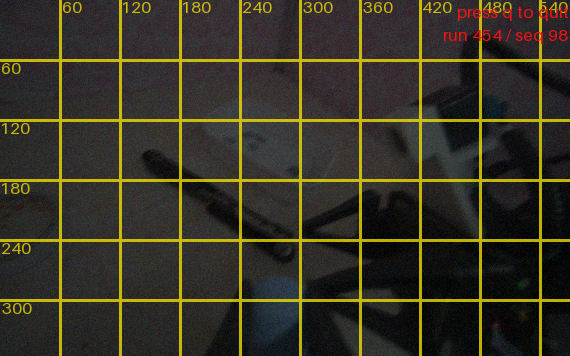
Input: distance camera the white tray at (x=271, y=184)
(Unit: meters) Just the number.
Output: 0.348
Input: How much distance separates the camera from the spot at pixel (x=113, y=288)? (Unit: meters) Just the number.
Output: 0.229
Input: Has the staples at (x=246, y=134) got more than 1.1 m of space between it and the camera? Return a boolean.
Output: false
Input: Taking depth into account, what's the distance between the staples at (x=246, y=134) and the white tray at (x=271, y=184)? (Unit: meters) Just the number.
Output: 0.163
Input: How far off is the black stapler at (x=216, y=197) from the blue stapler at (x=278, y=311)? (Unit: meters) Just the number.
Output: 0.256
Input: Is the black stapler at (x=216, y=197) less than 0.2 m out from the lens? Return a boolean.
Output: false
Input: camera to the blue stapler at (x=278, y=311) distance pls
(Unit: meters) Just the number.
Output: 0.074
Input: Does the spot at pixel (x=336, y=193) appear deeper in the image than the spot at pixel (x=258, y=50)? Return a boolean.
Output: false
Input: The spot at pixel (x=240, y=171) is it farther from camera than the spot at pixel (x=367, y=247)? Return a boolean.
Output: true
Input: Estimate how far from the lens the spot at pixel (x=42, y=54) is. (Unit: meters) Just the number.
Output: 0.381
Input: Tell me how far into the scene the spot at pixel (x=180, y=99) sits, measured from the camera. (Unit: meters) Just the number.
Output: 0.503
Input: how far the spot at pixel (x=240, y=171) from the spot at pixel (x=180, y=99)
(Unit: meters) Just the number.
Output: 0.279
